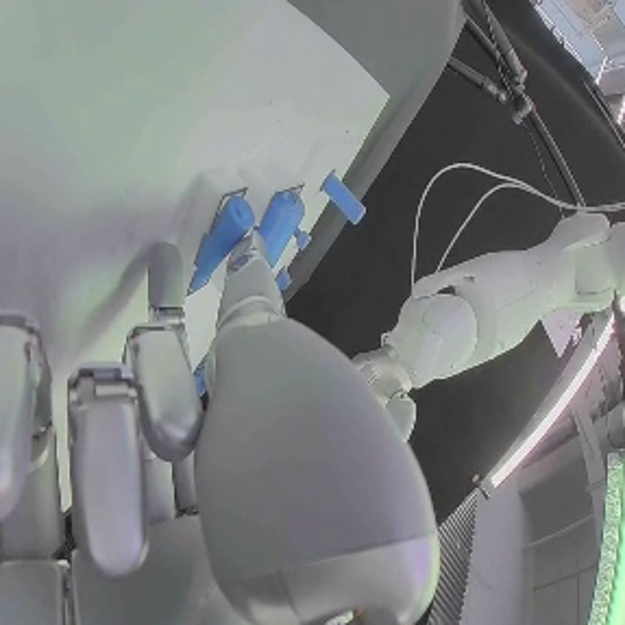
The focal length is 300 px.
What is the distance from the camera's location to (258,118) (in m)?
0.12

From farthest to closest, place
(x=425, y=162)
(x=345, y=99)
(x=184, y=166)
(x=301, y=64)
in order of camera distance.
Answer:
(x=425, y=162)
(x=345, y=99)
(x=301, y=64)
(x=184, y=166)

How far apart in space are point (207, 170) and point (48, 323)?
0.08 m

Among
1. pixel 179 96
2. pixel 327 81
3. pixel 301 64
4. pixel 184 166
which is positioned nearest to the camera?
pixel 179 96

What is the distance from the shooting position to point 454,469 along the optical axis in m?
1.10

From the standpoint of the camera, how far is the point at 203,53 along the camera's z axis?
0.07 meters

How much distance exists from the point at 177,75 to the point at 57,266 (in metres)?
0.06

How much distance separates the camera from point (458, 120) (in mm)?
635

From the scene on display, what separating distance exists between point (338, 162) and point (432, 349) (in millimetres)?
208

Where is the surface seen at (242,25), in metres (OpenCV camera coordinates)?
(-0.017, -0.077, 0.079)

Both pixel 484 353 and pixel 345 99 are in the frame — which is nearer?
pixel 345 99

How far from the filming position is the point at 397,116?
0.44 m

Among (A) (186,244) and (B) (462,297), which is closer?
(A) (186,244)

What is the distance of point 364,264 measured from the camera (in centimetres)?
84.3

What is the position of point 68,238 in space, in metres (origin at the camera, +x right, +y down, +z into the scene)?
(-0.070, -0.020, 0.065)

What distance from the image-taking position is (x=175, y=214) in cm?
11.0

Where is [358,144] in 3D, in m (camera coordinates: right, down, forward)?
(0.057, -0.148, 0.315)

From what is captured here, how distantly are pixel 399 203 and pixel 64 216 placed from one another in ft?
2.57

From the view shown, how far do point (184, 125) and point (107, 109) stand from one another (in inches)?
1.24

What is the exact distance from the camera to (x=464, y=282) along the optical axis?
0.38 metres

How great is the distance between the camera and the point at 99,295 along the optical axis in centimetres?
9.2

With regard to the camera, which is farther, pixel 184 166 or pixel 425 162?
pixel 425 162

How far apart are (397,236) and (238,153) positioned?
28.32 inches
